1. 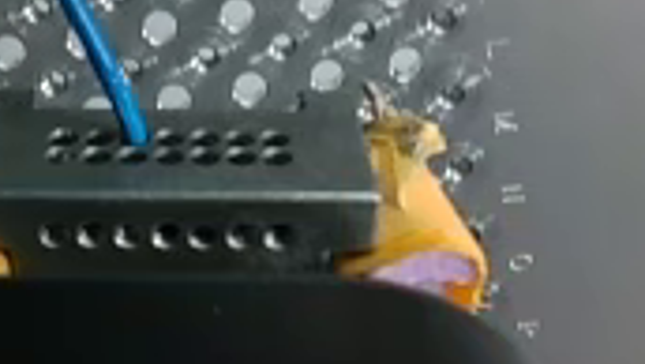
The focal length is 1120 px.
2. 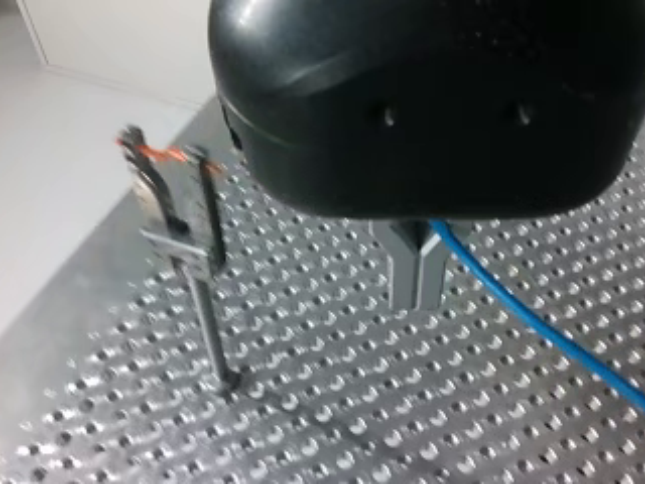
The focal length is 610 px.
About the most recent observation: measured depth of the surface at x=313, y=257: 0.41 meters
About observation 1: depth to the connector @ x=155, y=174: 0.12 meters
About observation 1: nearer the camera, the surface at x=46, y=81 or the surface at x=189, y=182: The surface at x=189, y=182
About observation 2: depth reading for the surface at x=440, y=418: 0.34 meters
